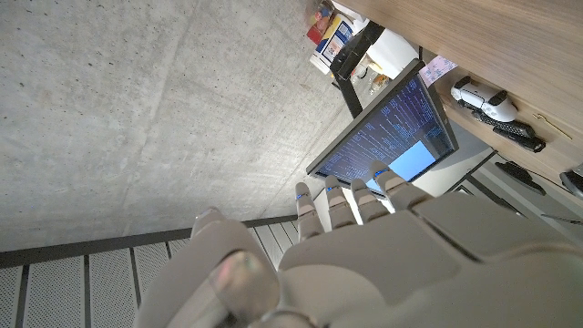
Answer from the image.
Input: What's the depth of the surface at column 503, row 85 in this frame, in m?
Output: 0.335 m
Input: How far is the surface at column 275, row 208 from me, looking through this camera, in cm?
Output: 216.6 cm
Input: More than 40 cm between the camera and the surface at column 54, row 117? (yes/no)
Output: Yes
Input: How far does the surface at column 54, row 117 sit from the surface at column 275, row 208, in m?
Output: 1.674 m
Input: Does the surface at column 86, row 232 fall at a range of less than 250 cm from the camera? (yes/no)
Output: Yes
